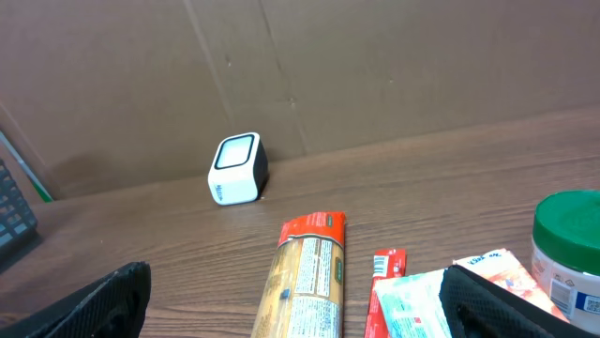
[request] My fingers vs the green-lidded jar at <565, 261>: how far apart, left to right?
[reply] Right: 179 millimetres.
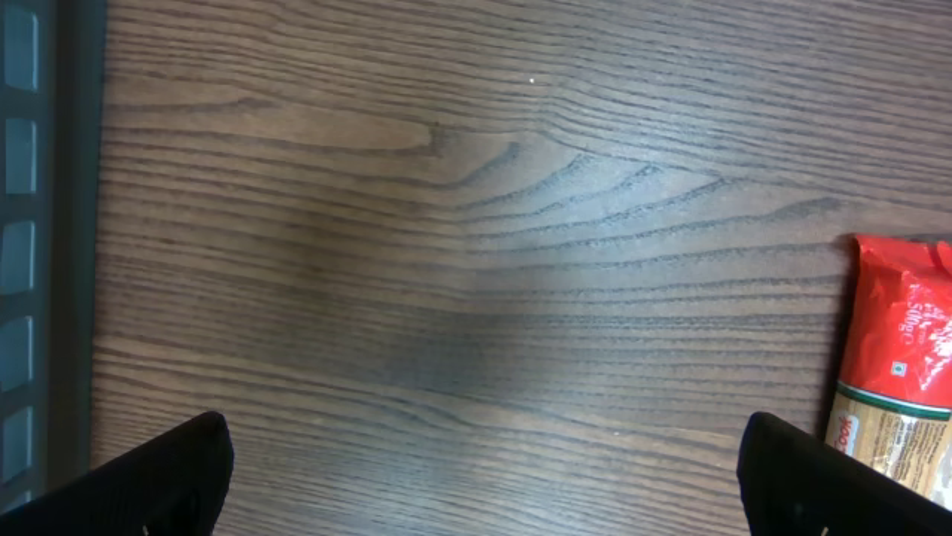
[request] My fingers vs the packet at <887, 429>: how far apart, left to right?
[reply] Right: 174 millimetres.
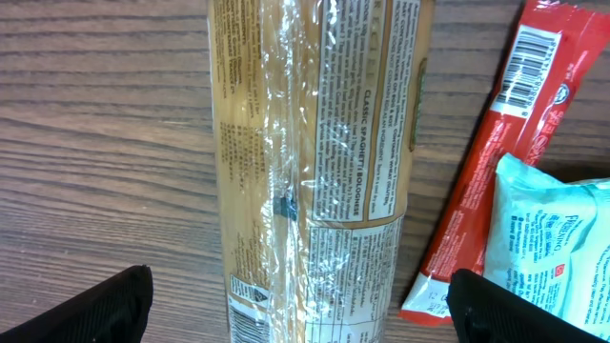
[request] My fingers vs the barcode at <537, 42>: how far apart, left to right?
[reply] Right: 88 millimetres.
